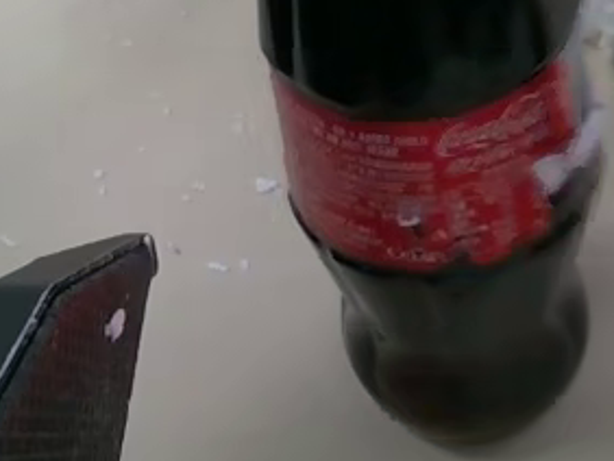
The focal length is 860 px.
> Compute the depth of pixel column 410, row 135 in camera coordinates.
A. 199mm
B. 128mm
B
> Which is at a greater distance from the camera, pixel column 332, row 229 or pixel column 471, row 55?
A. pixel column 332, row 229
B. pixel column 471, row 55
A
> Could you estimate how far pixel column 565, row 146 is from the camera?
A. 141mm
B. 290mm
A
> camera to pixel column 423, row 159 distance pls
A. 206mm
B. 131mm
C. 324mm
B
